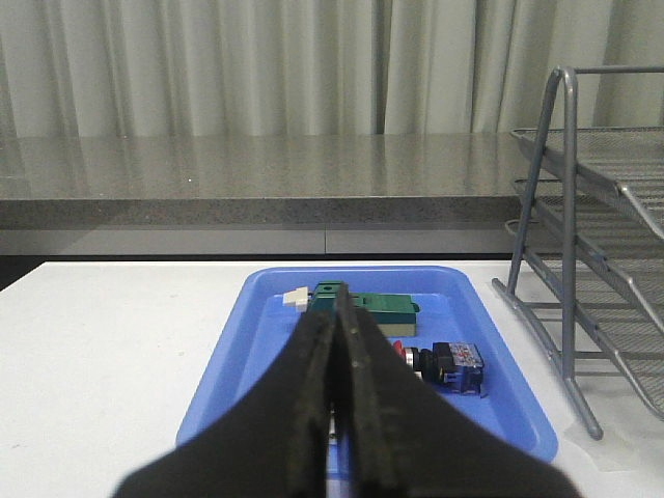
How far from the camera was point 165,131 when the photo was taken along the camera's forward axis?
49.52 inches

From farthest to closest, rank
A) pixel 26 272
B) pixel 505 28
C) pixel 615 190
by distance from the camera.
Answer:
1. pixel 505 28
2. pixel 26 272
3. pixel 615 190

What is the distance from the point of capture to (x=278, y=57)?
118.5 cm

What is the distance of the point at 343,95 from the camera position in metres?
1.208

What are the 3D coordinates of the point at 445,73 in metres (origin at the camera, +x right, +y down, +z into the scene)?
(0.253, -0.343, 1.147)

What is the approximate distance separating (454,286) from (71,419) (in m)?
0.406

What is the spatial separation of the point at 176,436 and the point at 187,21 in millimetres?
1017

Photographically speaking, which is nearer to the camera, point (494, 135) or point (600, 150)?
point (600, 150)

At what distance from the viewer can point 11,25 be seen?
113.9cm

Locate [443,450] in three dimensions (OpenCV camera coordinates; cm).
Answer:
(1.4, 2.8, 6.4)

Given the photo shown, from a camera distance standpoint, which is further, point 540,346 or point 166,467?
point 540,346

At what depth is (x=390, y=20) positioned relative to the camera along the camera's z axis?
3.718ft

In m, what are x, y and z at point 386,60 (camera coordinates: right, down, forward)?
(0.123, -0.380, 1.173)

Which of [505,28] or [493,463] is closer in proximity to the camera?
[493,463]

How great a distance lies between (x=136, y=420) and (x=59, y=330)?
0.204 m

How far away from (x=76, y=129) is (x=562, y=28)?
1.147 metres

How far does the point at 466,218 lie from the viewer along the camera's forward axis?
0.712m

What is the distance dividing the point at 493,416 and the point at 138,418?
0.288m

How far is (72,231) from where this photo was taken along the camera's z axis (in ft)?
2.415

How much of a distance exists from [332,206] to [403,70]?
58.2 centimetres

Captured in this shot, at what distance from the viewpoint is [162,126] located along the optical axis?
1253mm

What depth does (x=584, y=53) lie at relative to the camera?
1134 mm

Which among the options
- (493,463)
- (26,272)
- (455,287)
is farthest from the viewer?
(26,272)
